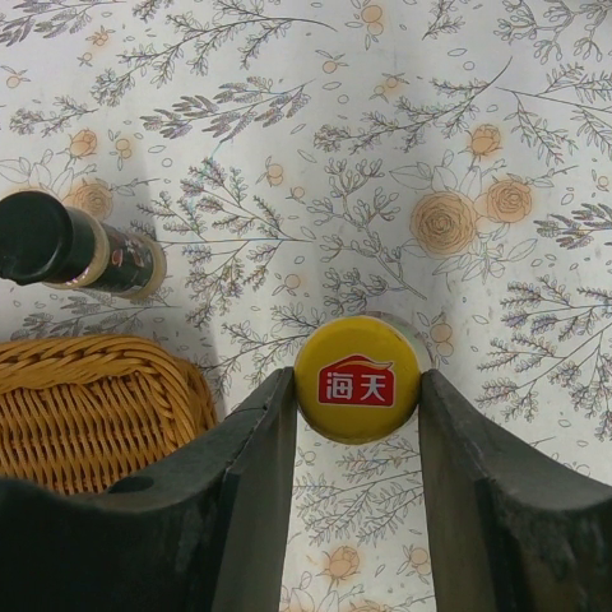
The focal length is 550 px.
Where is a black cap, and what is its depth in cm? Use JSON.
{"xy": [38, 241], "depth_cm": 23.7}
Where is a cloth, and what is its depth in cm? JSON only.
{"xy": [548, 175], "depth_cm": 32.7}
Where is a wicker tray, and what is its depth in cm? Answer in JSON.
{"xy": [60, 411], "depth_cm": 33.0}
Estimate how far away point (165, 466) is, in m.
0.084
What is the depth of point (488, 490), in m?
0.071
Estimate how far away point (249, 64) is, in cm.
34.5
